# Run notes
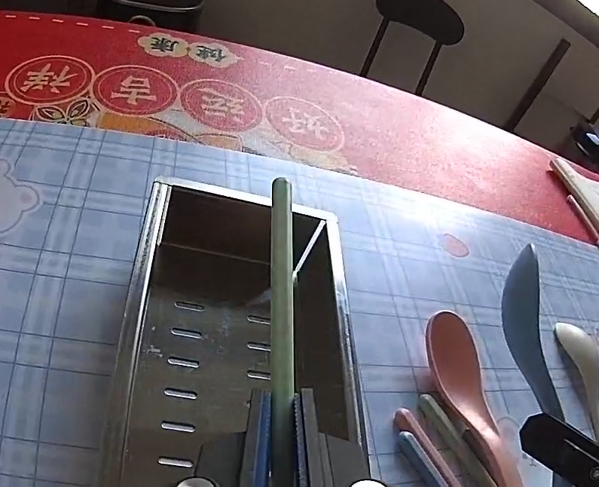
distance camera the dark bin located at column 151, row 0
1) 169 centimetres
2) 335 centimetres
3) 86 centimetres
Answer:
3) 86 centimetres
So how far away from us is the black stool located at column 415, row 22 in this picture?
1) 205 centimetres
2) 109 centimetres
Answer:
2) 109 centimetres
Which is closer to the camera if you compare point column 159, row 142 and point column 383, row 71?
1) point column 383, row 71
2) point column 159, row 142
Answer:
2) point column 159, row 142
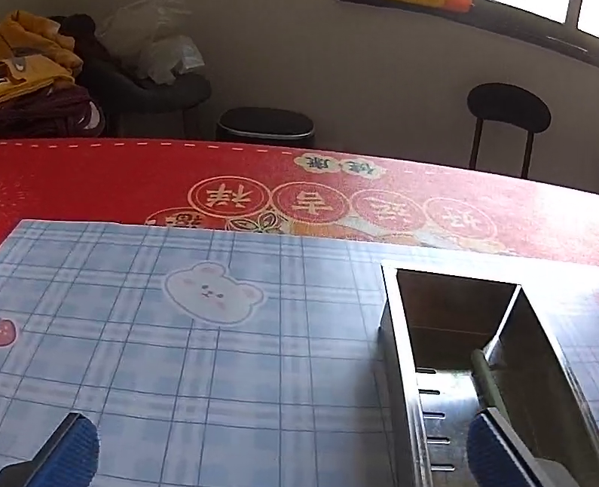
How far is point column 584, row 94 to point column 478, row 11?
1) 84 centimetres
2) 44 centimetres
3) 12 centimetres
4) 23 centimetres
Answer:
2) 44 centimetres
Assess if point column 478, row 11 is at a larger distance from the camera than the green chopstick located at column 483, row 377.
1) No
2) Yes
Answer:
2) Yes
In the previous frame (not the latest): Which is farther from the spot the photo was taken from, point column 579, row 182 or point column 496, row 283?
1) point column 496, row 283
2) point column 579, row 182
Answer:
2) point column 579, row 182
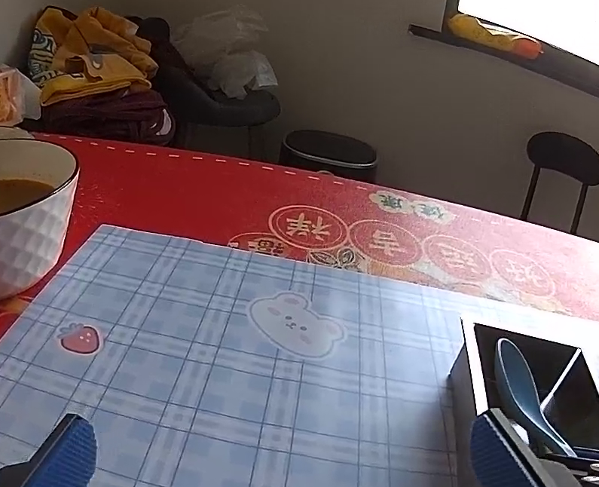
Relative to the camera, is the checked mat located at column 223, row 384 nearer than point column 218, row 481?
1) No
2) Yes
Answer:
1) No
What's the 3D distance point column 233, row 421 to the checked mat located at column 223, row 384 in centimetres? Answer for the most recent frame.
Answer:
3 centimetres.
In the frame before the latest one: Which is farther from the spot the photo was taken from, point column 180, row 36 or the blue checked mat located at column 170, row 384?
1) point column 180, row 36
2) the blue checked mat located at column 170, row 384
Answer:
1) point column 180, row 36
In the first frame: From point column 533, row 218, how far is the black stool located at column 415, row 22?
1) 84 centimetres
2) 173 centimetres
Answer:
1) 84 centimetres
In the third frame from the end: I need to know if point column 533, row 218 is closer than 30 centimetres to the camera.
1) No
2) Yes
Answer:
1) No
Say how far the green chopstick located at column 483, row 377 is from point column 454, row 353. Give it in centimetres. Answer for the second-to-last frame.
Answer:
3 centimetres.
